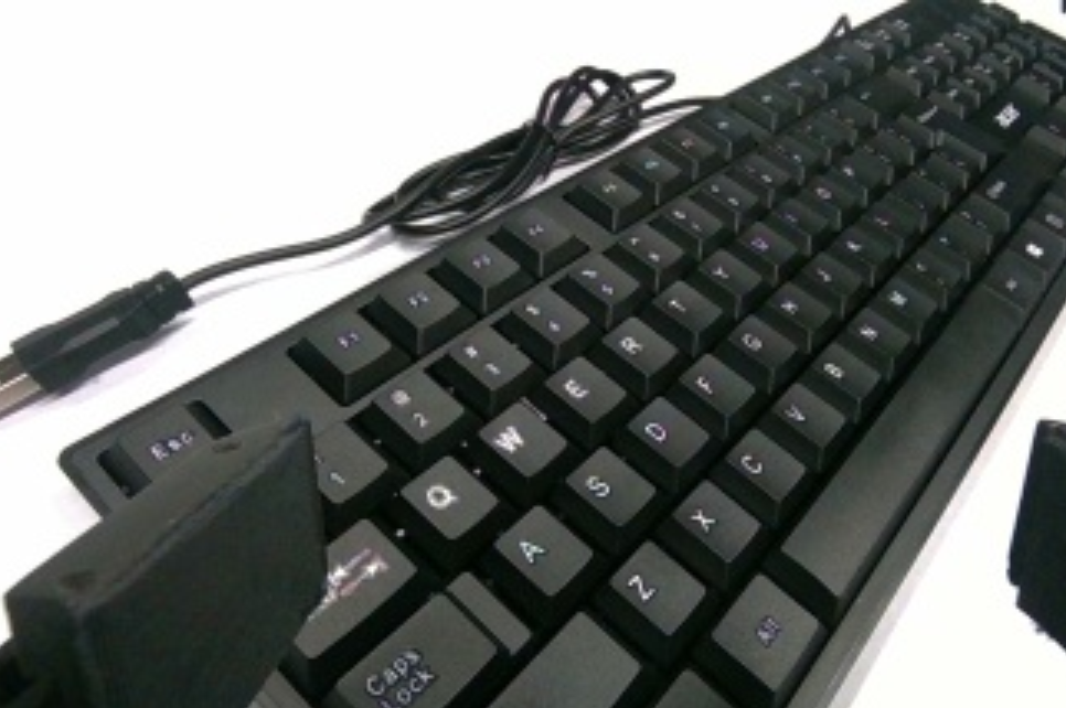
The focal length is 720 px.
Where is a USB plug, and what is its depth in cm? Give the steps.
Position in the image: (57, 355)
Edge pixels: (64, 323), (89, 373)
Span in the image = sqrt((89 - 64)^2 + (373 - 323)^2) = 56 px
Actual span: about 1.2 cm
Depth = focal length * actual span / span in the image = 720 * 1.2 / 56 = 15.4 cm
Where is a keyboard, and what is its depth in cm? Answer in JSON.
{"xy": [653, 401], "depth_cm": 15.2}
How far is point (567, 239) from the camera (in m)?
0.178
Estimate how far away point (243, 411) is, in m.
0.136
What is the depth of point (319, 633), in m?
0.111
